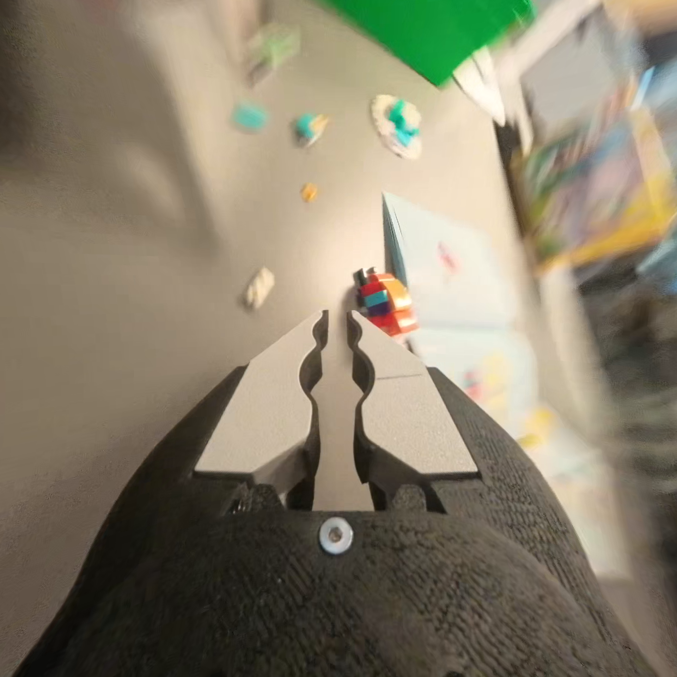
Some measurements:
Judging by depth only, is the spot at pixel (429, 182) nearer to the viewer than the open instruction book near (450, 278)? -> No
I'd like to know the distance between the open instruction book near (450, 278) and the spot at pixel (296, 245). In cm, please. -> Roughly 15.3 cm in a straight line.
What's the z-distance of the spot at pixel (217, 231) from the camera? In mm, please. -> Around 163 mm.
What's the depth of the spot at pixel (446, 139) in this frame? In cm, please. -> 34.9 cm from the camera.
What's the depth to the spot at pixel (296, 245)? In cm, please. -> Around 19.2 cm.
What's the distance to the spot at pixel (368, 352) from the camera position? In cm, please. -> The spot at pixel (368, 352) sits about 10.3 cm away.
